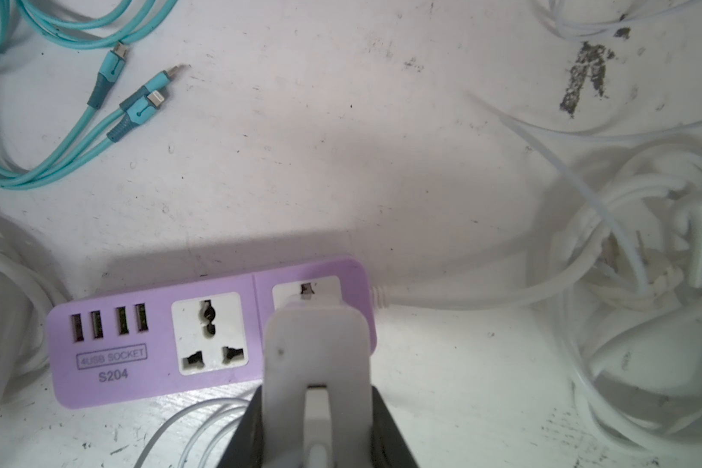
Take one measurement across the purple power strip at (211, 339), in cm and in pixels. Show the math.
Physical size ~ 5.0 cm
Edge pixels: (202, 279), (219, 384)
Apparent size = sqrt((219 - 202)**2 + (384 - 279)**2) = 106 px
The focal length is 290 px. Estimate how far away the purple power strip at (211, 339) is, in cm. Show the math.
Distance from the camera = focal length * physical size / apparent size = 290 * 5.0 / 106 = 13.7 cm
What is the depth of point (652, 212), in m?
0.17
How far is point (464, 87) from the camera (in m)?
0.18
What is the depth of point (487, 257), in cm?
17.3
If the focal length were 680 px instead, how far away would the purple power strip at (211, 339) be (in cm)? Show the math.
Distance from the camera = focal length * physical size / apparent size = 680 * 5.0 / 106 = 32.1 cm
